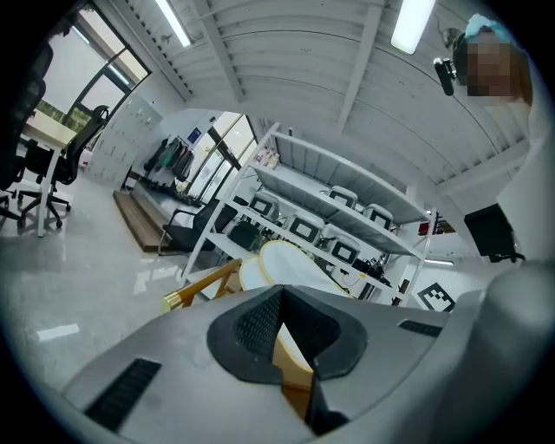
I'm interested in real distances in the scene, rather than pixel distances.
**Question:** how far pixel <221, 116> from pixel <355, 141>
No need to be exact. Spell it out.
**Answer:** four hundred fifty-seven centimetres

**Question:** camera to pixel <194, 152> distance pls
No need to be exact. Spell it out.
**Answer:** three hundred thirty-two centimetres

**Question:** Estimate the camera's range to pixel <205, 265>. No need to be exact. Spell it out.
**Answer:** one hundred sixty-two centimetres

**Question:** From this vantage point, how far off is pixel <355, 141>? No need to be exact. Spell it out.
**Answer:** one hundred sixty centimetres

**Question:** I'd like the distance from the camera to pixel <179, 264>. No need to be exact. Spell it out.
**Answer:** one hundred thirty-seven centimetres

**Question:** What depth does the camera see pixel <238, 121> at? No need to be exact. Spell it out.
**Answer:** four hundred fifty-seven centimetres

**Question:** is pixel <221, 116> closer than 160 centimetres to the camera
Yes or no?
**Answer:** no

